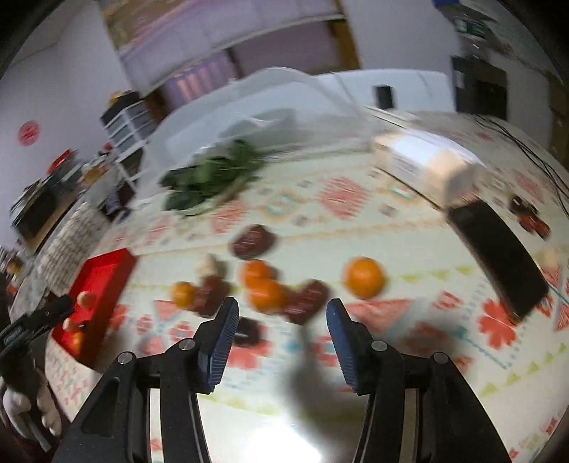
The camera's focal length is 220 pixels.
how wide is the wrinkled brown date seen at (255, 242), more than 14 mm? Yes.
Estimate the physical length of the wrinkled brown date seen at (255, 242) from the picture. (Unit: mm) Approx. 47 mm.
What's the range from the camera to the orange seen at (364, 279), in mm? Approx. 167 mm.
